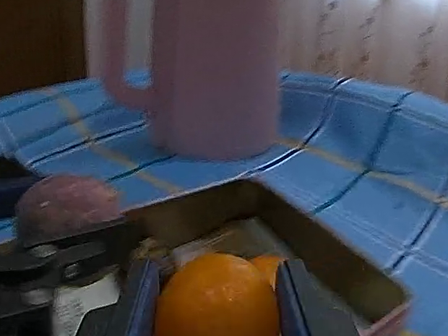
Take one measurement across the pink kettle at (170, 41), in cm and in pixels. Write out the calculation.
True size ≈ 16.1 cm
Opposite edges: (102, 38), (278, 47)
Size in the image = √((278 − 102)² + (47 − 38)²) = 176 px
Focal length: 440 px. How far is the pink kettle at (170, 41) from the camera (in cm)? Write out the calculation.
Distance from the camera = focal length × true size ÷ size in the image = 440 × 16.1 ÷ 176 = 40.3 cm
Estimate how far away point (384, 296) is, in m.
0.219
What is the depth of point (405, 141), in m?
0.400
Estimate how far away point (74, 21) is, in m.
1.018
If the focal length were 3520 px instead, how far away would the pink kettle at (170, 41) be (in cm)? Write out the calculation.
Distance from the camera = focal length × true size ÷ size in the image = 3520 × 16.1 ÷ 176 = 322.0 cm
